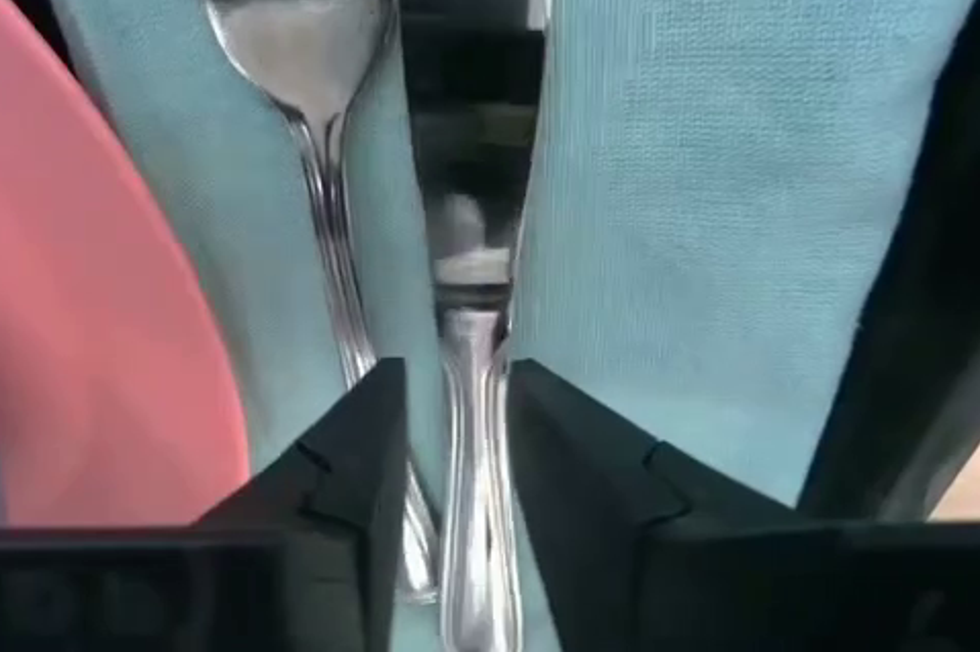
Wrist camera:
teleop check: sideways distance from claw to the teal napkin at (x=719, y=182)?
Right 3.4 cm

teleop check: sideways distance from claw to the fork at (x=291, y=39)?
Left 2.5 cm

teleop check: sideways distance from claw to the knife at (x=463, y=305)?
Left 0.2 cm

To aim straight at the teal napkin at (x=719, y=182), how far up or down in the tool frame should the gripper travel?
Up 3.6 cm

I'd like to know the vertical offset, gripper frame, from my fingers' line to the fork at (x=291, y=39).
Up 5.5 cm

